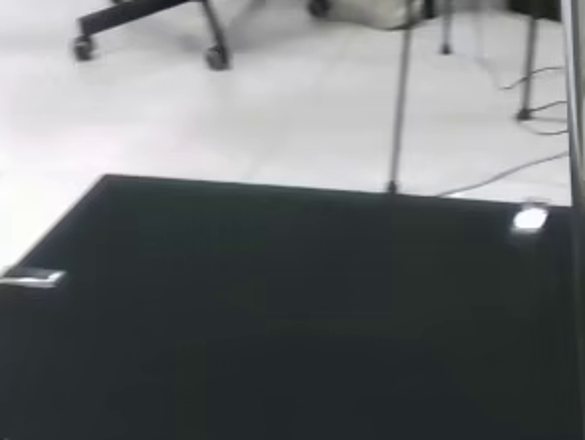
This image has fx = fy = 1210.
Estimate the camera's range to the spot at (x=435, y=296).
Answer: 77 cm.
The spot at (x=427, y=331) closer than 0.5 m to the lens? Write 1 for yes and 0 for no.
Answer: 0
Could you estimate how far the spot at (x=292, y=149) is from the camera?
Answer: 248 cm.
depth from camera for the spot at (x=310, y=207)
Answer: 89 cm.
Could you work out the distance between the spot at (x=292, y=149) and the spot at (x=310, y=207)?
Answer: 159 cm.
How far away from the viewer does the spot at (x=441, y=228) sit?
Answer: 84 cm.
